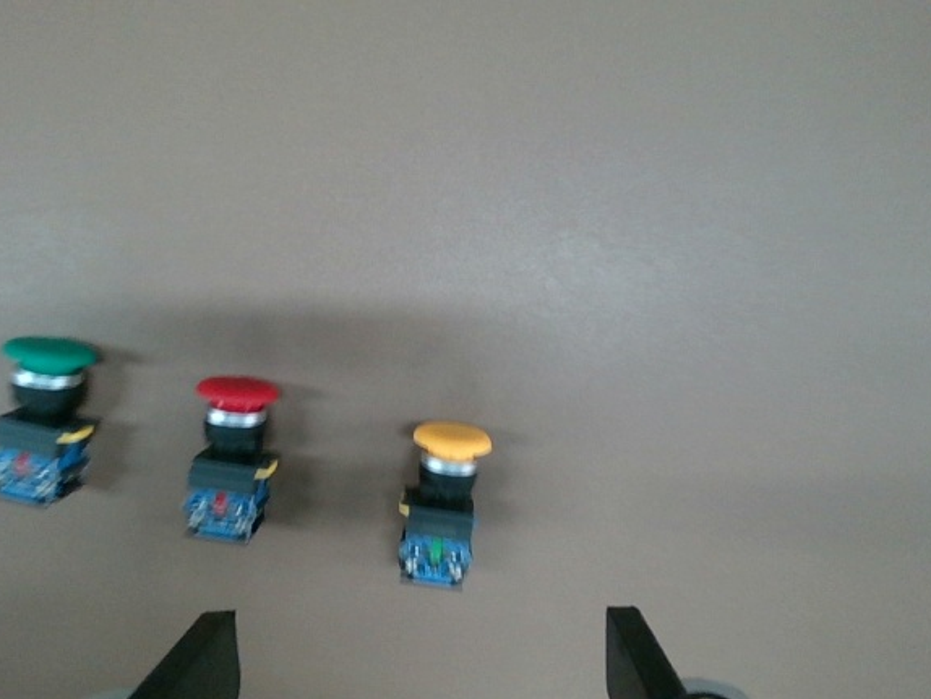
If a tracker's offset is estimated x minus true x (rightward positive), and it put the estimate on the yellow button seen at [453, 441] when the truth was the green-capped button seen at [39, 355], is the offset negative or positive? positive
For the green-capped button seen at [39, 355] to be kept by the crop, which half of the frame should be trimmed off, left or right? right
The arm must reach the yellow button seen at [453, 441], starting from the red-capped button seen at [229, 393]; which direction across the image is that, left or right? right
